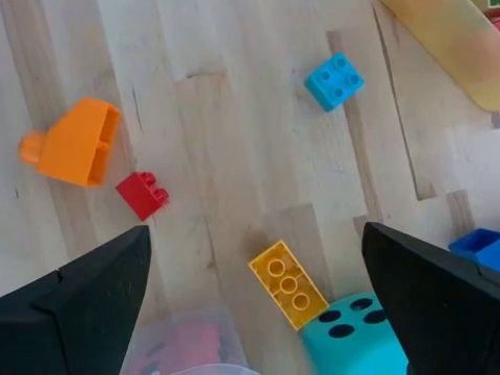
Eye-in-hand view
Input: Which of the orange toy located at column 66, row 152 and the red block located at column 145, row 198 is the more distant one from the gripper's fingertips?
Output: orange toy
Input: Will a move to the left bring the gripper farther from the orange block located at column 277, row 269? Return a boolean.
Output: True
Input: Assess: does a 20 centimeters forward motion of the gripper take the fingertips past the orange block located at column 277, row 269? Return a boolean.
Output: True
